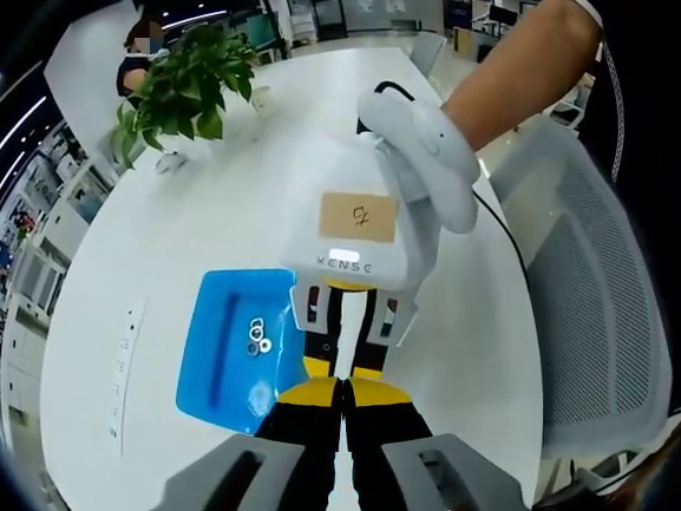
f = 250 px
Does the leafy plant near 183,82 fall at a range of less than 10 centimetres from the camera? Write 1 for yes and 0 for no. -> 0
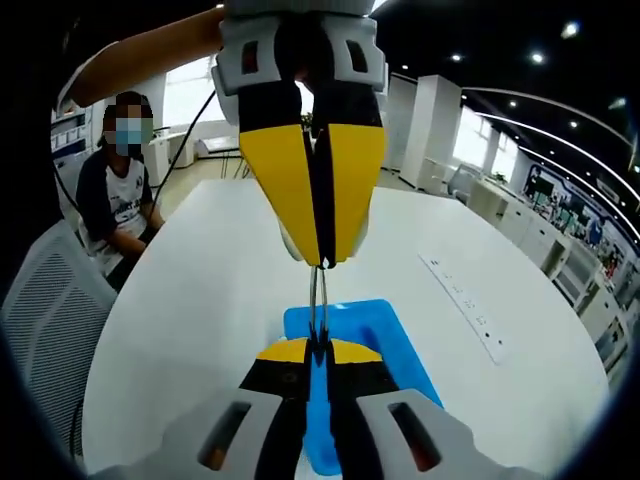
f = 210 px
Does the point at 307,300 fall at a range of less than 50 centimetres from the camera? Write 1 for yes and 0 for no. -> 1
